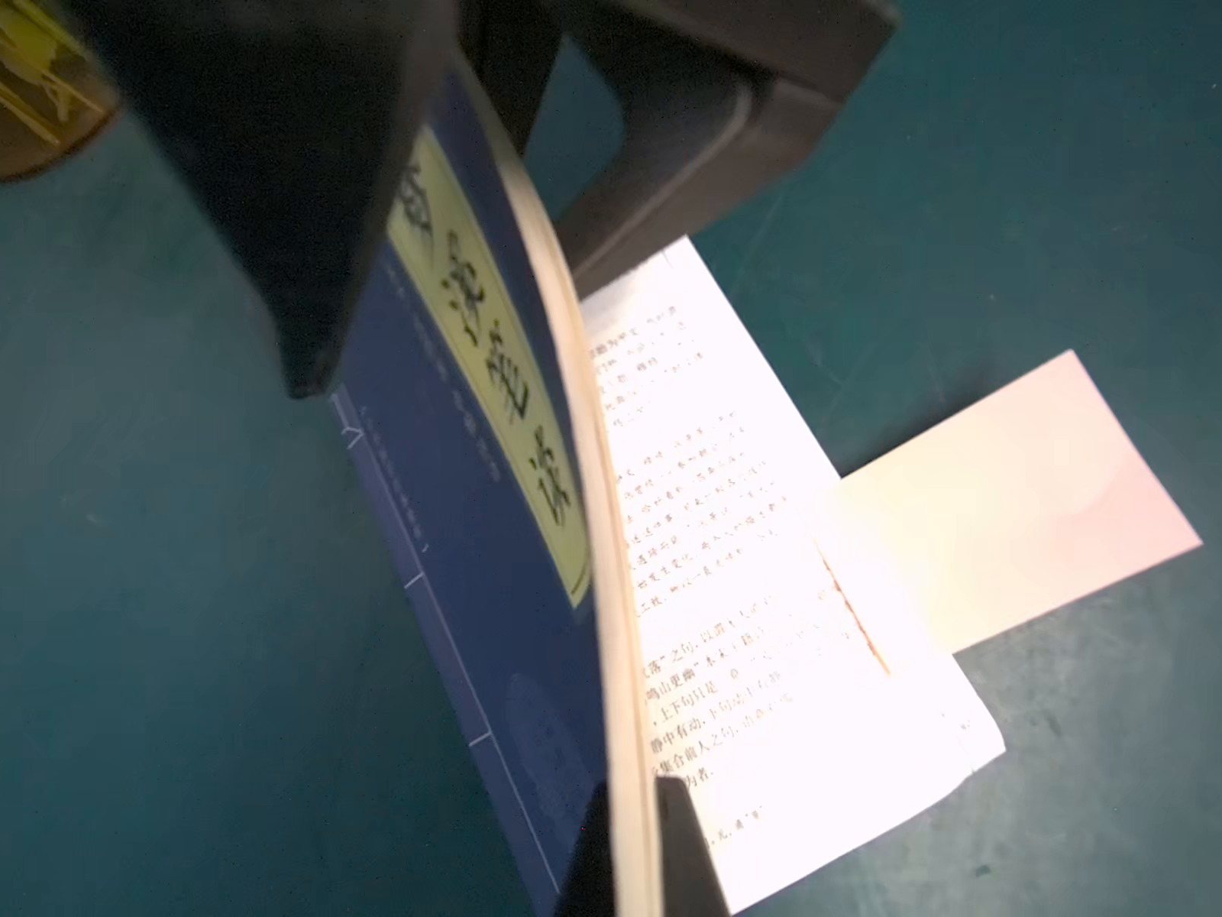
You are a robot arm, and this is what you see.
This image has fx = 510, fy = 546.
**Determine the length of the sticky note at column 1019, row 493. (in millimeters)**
84

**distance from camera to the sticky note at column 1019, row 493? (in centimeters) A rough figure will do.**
14

